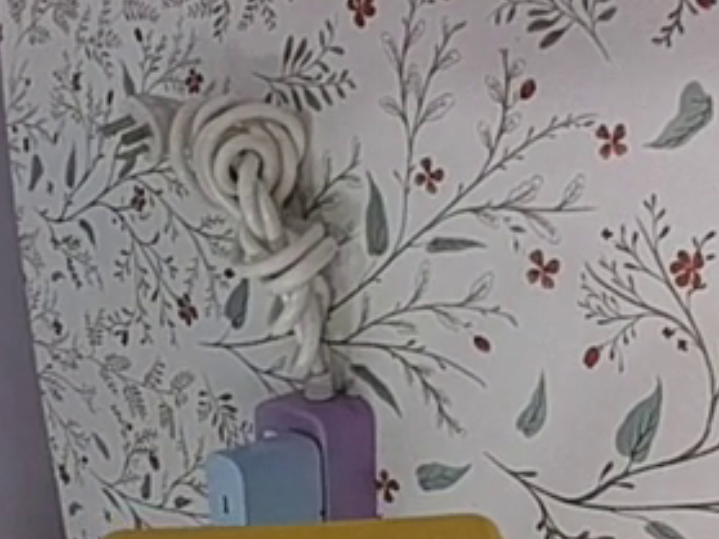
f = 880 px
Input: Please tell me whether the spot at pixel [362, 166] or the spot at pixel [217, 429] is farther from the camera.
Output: the spot at pixel [217, 429]
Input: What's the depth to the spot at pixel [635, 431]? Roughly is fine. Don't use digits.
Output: twenty-nine centimetres
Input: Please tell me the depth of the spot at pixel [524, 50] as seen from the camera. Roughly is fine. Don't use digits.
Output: thirty-one centimetres
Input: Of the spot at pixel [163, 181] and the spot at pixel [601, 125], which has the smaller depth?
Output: the spot at pixel [601, 125]
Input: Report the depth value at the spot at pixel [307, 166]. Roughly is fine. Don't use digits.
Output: forty centimetres
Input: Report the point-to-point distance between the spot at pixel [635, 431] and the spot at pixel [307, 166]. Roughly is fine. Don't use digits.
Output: nineteen centimetres
